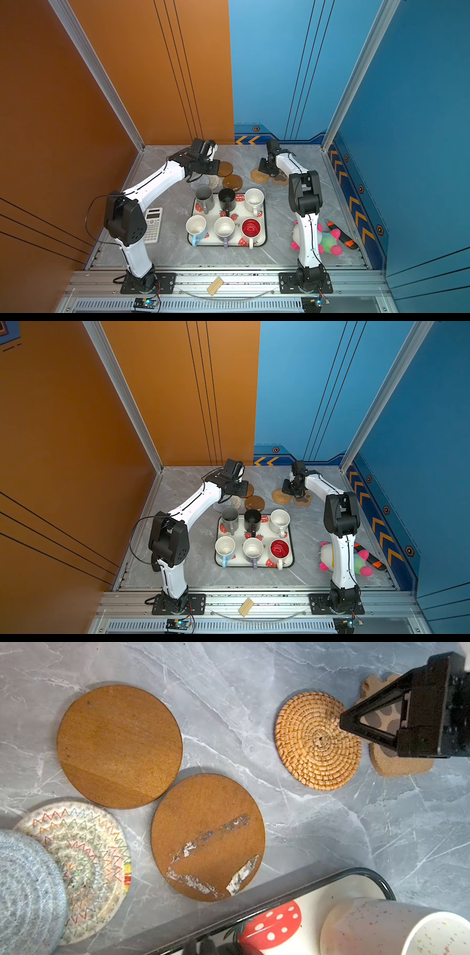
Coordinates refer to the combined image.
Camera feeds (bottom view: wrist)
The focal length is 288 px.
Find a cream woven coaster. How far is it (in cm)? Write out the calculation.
Location: (95, 852)
Edges: (57, 800), (106, 924)
Span in pixels = sqrt((106 - 57)^2 + (924 - 800)^2) = 133 px
Actual span ≈ 10.5 cm
Distance from the camera = focal length * actual span / span in pixels = 288 * 10.5 / 133 = 22.7 cm
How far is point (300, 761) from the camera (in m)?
0.308
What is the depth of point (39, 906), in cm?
22.0
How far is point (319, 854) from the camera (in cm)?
30.1
